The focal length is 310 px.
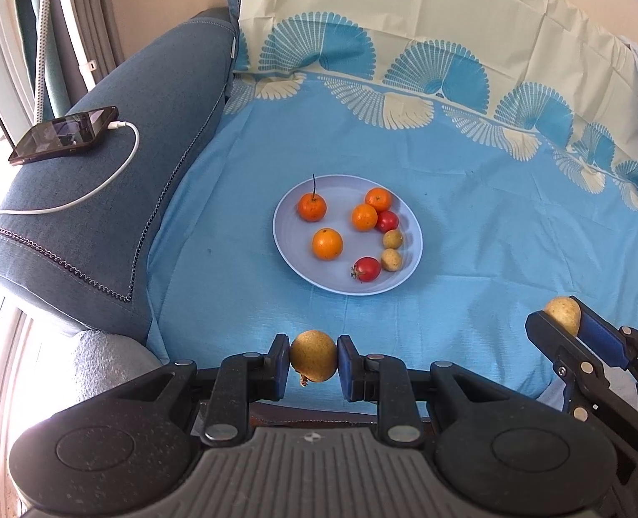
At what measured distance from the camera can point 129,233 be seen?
30.1 cm

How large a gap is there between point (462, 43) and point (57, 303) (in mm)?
825

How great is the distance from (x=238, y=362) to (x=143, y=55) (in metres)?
0.56

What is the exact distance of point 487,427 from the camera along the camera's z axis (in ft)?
0.18

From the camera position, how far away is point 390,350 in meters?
0.33

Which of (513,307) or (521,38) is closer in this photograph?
(513,307)

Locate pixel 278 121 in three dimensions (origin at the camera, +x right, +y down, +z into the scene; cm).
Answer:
(-7.1, -24.7, 51.7)

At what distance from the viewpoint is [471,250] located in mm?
411

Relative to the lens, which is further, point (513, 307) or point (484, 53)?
point (484, 53)

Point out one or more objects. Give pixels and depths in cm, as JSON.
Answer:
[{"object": "pale blue plate", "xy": [290, 247], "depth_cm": 37.5}, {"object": "yellow-brown pear", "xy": [313, 355], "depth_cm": 12.6}, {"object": "patterned sheet", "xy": [490, 247], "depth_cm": 42.0}, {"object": "phone", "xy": [65, 134], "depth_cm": 24.3}, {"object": "grey fleece", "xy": [102, 364], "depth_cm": 21.7}]

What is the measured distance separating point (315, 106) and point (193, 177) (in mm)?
272

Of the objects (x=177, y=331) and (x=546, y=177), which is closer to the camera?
(x=177, y=331)

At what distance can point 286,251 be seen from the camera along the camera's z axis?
363 mm

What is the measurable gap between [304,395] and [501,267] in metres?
0.33

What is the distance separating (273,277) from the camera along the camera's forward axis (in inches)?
14.12

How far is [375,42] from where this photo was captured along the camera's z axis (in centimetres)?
53.8

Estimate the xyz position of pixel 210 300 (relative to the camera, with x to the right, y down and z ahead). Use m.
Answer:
(-0.124, 0.046, 0.336)

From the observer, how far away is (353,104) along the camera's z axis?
1.829 ft
